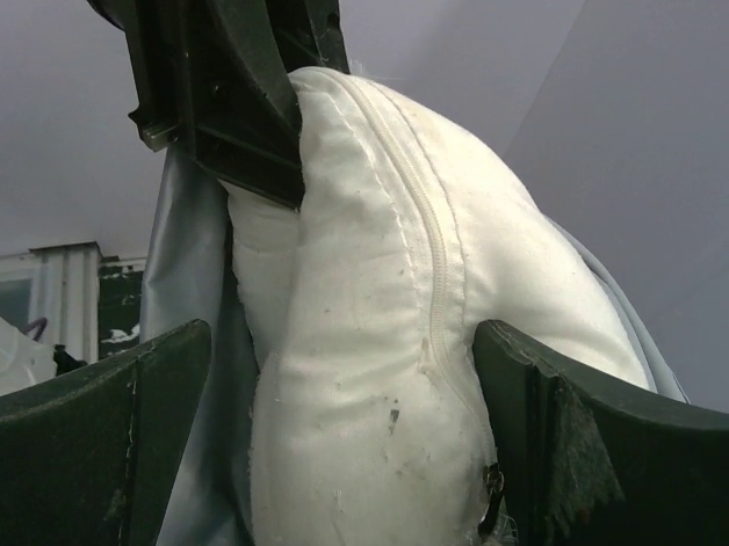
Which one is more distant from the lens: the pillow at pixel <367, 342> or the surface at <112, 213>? surface at <112, 213>
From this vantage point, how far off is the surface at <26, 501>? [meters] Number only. 0.071
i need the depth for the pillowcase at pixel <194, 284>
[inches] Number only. 8.7
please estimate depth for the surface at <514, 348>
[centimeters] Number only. 11.2
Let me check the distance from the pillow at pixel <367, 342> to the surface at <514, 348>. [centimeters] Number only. 4.2
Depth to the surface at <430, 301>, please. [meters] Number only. 0.135
